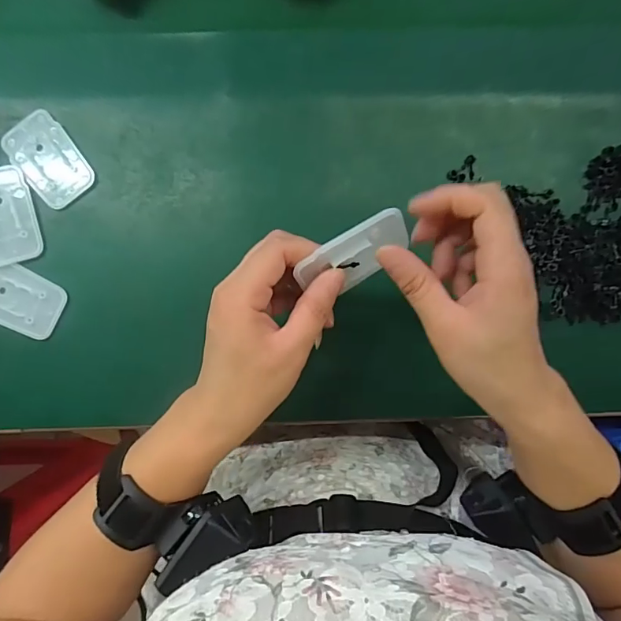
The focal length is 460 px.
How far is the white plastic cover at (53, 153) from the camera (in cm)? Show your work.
Edge pixels: (17, 123), (77, 198)
Real size: about 7.2 cm
Size in pixels = sqrt((77 - 17)^2 + (198 - 123)^2) = 96 px
Distance from the camera = focal length * real size / size in pixels = 460 * 7.2 / 96 = 34.5 cm
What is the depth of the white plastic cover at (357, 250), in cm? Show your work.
Edge pixels: (300, 288), (406, 226)
Real size: about 7.1 cm
Size in pixels = sqrt((406 - 300)^2 + (288 - 226)^2) = 123 px
Distance from the camera = focal length * real size / size in pixels = 460 * 7.1 / 123 = 26.6 cm
